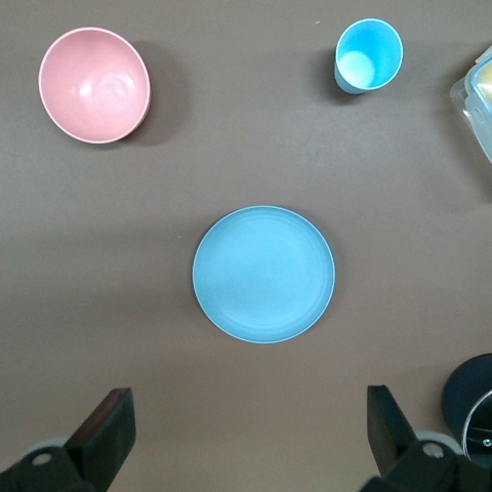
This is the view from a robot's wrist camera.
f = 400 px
**Report fingertip-to-light blue plate at column 263, row 274 range.**
42.1 centimeters

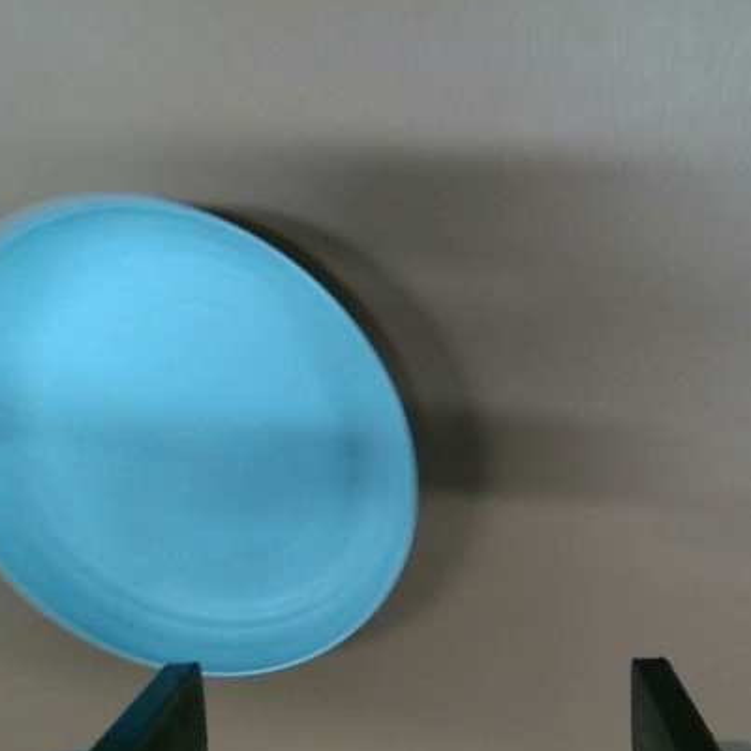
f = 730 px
**Report fingertip-to-blue plate at column 164, row 430 range.**
18.8 centimeters

